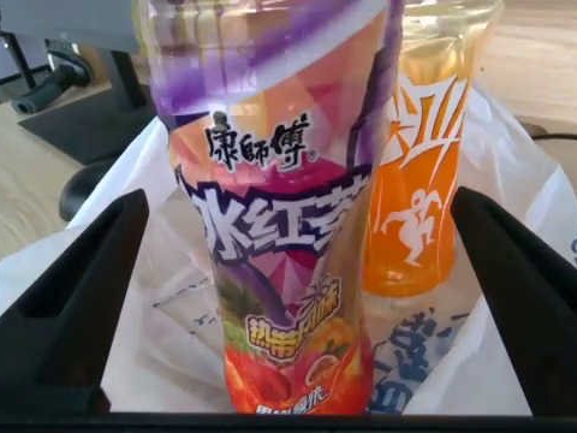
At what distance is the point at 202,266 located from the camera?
0.263 metres

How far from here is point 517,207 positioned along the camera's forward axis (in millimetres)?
204

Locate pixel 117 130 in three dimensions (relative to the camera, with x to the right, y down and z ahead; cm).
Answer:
(-20.8, -10.4, 47.4)

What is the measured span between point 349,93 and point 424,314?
159mm

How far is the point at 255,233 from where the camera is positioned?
99mm

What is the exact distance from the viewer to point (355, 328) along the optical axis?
0.146 m

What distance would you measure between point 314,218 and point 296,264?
1.6cm

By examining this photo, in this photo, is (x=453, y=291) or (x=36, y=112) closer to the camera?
(x=453, y=291)

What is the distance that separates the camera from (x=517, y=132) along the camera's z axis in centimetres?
22.6

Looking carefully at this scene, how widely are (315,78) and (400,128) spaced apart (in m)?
0.089

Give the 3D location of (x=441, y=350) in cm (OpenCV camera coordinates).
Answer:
(7.4, 6.5, 19.4)

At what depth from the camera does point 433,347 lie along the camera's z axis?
0.196 m

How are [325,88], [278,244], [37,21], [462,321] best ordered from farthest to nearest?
[37,21]
[462,321]
[278,244]
[325,88]

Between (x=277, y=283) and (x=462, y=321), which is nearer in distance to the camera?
(x=277, y=283)

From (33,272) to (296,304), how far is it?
0.469 ft

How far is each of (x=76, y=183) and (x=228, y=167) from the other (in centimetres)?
31.3

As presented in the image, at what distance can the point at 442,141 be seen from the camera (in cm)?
16.6

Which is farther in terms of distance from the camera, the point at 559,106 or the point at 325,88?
the point at 559,106

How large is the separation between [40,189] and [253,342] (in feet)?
1.191

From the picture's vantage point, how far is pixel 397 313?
0.213 meters

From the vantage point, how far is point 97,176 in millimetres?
345

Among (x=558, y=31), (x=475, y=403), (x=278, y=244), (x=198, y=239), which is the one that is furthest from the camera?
(x=558, y=31)

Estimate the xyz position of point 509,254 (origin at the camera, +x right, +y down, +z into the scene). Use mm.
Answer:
(53, 9, 96)
